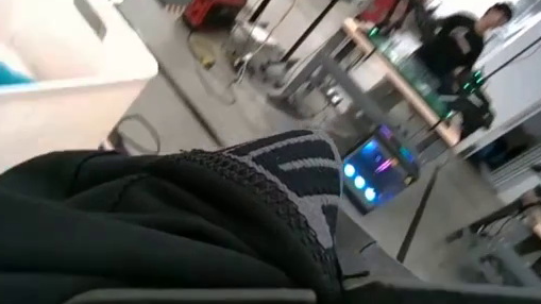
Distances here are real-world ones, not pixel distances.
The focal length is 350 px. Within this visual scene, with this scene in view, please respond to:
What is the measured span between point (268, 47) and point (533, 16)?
2505mm

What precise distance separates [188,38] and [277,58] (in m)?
1.025

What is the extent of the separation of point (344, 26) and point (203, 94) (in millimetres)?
1366

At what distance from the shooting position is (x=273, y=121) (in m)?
2.947

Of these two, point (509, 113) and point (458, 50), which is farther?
point (509, 113)

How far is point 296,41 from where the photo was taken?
3.526 m

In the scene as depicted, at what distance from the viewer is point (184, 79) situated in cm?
253.6

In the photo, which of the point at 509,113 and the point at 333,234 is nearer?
the point at 333,234

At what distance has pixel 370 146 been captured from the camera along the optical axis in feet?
8.876

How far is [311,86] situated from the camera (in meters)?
3.505

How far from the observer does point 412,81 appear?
9.742 ft

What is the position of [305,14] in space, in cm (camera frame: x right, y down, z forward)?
(34.9, -137.8, 348.3)

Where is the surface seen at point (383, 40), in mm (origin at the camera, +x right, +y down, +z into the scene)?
(1022, -1009, 3163)

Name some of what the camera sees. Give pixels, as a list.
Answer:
- grey striped band (290, 170)

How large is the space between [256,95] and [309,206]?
3.025 m

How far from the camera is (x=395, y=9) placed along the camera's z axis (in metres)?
3.412

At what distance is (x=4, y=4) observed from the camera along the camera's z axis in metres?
0.526

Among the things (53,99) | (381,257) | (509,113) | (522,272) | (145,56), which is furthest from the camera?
(509,113)
